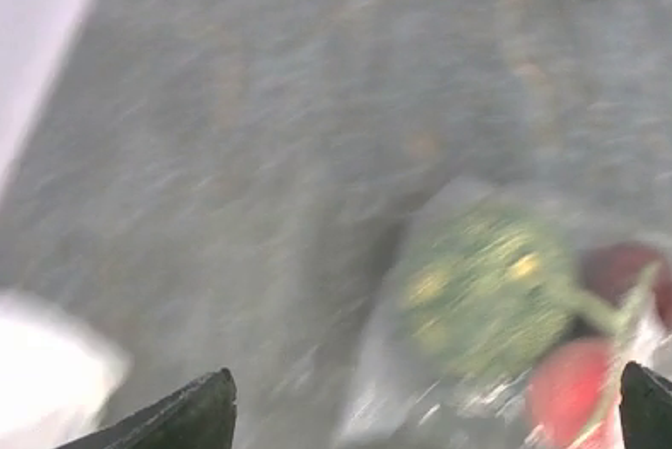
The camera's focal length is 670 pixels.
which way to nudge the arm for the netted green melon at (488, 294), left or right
From what I can see, right.
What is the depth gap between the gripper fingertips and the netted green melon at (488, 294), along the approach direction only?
Roughly 17.8 cm.
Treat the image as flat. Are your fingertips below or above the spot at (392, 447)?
In the image, the fingertips are above the spot at (392, 447).
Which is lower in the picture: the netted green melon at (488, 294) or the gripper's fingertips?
In the picture, the gripper's fingertips appear lower than the netted green melon at (488, 294).
